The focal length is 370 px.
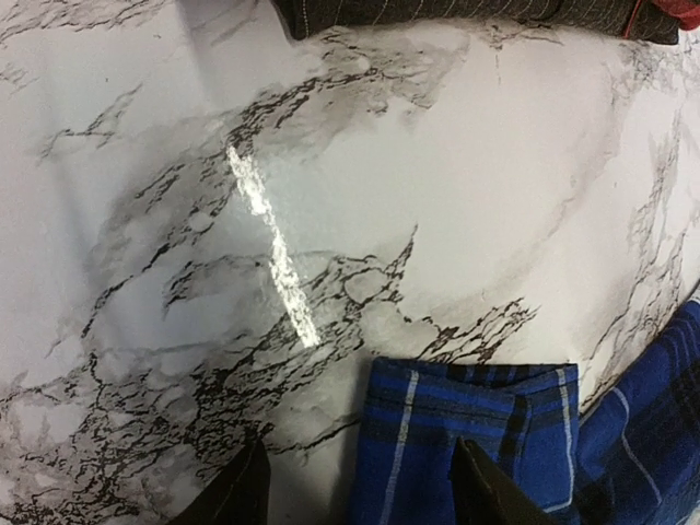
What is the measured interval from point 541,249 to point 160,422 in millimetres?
138

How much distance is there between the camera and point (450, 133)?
0.110 m

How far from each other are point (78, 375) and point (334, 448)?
0.078m

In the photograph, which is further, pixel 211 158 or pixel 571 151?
pixel 571 151

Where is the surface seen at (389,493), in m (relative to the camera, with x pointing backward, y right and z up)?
(-0.092, 0.009, -0.064)

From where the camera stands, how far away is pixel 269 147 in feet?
0.307

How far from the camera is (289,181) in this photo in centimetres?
9.6

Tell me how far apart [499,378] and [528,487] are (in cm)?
4.5

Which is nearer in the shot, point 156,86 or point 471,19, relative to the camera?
point 156,86

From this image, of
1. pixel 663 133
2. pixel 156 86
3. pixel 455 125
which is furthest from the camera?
pixel 663 133

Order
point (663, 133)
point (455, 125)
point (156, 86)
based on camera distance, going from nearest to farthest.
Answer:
point (156, 86)
point (455, 125)
point (663, 133)

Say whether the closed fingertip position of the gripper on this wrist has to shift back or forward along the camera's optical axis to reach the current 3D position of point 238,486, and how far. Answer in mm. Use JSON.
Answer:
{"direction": "back", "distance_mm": 23}

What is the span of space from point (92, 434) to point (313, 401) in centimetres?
6.8

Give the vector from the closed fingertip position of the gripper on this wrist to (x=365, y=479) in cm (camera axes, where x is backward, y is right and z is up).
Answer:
(0.0, 0.2, -0.6)

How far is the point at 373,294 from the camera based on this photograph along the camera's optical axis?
105 mm

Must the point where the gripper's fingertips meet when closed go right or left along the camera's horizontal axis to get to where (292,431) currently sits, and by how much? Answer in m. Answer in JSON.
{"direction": "left", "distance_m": 0.020}

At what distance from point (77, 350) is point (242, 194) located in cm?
6.4

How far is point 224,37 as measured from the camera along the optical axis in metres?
0.087

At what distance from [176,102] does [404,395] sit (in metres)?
0.102

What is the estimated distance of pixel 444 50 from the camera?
0.356ft

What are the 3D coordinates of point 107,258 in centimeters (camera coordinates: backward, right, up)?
(-8.2, -6.5, 0.3)

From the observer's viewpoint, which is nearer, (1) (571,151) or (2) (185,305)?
(2) (185,305)

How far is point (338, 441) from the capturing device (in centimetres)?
10.4

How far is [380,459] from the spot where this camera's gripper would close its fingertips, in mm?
5

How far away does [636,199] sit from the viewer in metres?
0.146

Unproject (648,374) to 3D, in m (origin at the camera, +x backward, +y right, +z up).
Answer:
(-0.143, 0.149, -0.053)

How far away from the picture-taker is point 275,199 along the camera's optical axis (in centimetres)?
9.5
